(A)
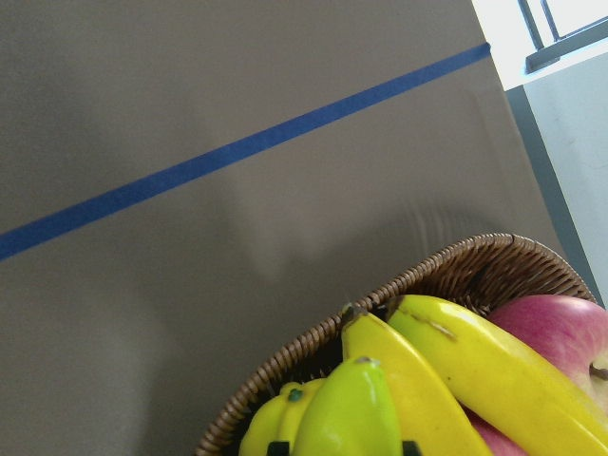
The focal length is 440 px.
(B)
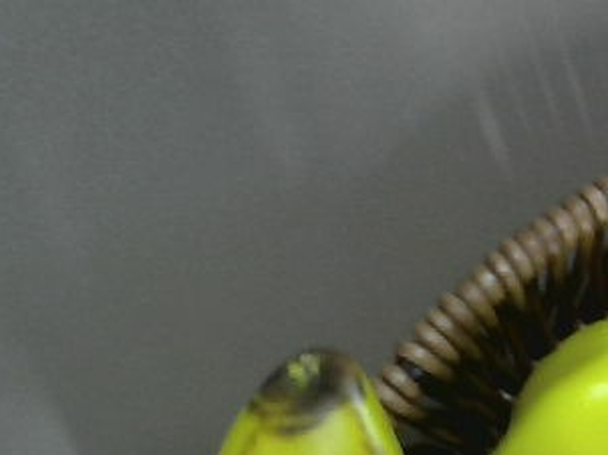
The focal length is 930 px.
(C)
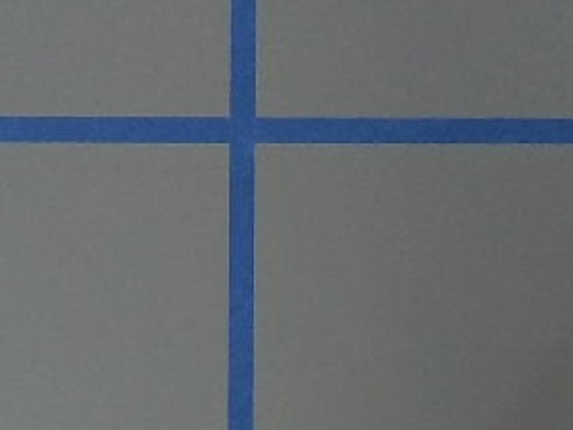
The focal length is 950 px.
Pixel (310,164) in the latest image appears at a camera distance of 37.6 cm.
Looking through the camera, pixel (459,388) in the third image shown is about 37.4 cm away.
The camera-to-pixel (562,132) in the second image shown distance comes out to 19.8 cm.
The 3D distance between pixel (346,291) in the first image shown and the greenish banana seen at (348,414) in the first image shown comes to 12.6 cm.
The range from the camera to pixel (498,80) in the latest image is 38.0 cm.
